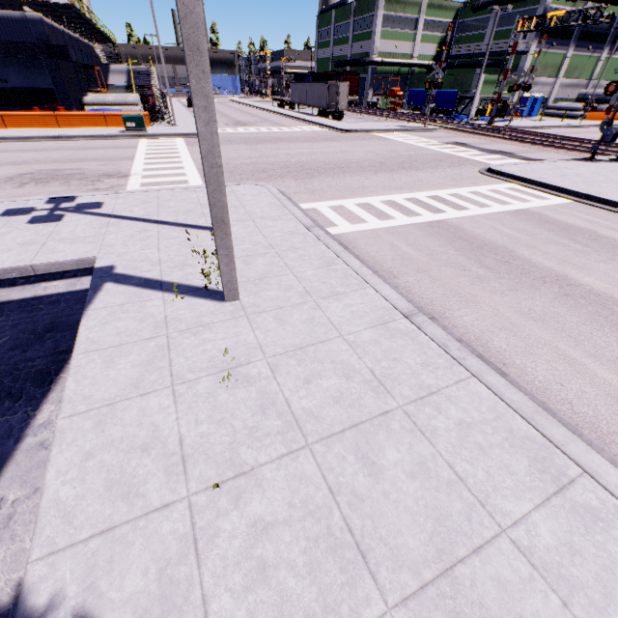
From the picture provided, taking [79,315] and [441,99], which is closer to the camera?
[79,315]

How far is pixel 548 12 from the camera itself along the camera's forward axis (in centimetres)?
4225

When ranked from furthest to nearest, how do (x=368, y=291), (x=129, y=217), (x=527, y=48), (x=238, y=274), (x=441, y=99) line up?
(x=527, y=48), (x=441, y=99), (x=129, y=217), (x=238, y=274), (x=368, y=291)

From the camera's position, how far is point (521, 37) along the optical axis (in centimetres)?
4462

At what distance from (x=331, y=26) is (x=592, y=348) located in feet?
260

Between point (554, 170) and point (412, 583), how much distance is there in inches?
775

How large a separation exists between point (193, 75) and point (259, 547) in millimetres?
4969

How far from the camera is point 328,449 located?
3346 mm

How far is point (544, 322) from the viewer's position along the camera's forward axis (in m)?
5.73

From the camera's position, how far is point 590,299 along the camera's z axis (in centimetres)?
638

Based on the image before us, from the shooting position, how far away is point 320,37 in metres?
66.3

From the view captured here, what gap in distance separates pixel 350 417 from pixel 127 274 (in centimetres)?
525

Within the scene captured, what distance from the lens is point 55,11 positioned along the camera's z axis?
25594 millimetres

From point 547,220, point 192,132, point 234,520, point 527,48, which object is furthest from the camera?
point 527,48

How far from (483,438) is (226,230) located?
14.5 feet

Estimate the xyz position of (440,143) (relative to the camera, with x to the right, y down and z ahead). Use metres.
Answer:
(10.26, -12.90, 24.06)

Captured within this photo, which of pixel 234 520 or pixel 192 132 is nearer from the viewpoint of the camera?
pixel 234 520

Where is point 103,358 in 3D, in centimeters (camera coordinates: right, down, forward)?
(-289, 70, 435)

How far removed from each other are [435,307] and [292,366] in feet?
10.9

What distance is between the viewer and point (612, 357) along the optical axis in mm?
5000

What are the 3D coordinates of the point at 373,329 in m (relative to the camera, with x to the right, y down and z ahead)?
(1.04, 0.34, 5.01)

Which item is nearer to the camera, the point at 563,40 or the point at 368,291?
the point at 368,291

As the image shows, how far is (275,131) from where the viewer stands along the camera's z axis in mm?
27359
